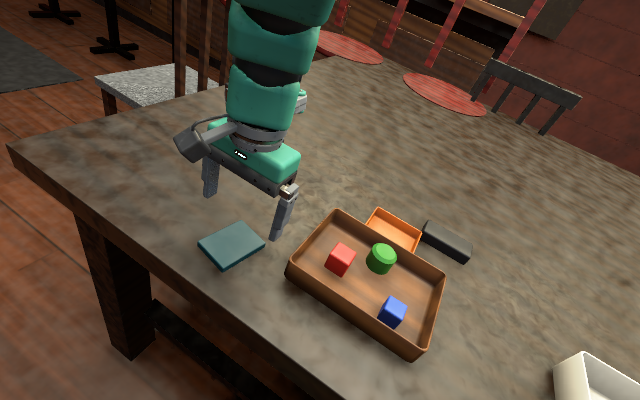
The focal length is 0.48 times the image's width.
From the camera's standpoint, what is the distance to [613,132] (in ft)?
12.923

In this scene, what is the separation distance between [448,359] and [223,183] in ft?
1.534

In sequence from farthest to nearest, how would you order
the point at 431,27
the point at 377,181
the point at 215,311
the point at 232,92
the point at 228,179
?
the point at 431,27 → the point at 377,181 → the point at 228,179 → the point at 215,311 → the point at 232,92

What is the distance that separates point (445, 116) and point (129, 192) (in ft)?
3.737

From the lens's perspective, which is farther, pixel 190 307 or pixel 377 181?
pixel 190 307

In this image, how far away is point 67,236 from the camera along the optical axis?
4.049ft

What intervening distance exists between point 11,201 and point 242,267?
4.590ft

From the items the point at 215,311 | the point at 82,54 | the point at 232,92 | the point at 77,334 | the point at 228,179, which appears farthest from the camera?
the point at 82,54

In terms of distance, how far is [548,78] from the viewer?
157.32 inches

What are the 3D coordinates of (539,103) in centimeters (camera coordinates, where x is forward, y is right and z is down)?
(415.9, 290.2, -127.6)

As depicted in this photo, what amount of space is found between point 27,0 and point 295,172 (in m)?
3.798

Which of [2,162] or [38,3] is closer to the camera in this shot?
[2,162]

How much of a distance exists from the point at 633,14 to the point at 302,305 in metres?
5.009

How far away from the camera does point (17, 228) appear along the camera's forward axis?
3.937 feet

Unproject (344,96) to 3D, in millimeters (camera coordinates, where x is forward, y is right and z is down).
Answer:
(1092, 85, -359)

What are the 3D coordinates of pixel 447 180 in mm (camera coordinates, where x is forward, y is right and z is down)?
(853, 346, -53)

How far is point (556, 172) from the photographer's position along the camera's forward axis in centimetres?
114.1

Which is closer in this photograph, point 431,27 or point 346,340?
point 346,340

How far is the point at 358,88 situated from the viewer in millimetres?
1196

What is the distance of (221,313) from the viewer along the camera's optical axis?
1.379 feet

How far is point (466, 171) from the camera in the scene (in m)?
0.929

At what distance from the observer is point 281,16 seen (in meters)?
0.237

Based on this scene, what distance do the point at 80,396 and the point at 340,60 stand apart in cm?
149.8
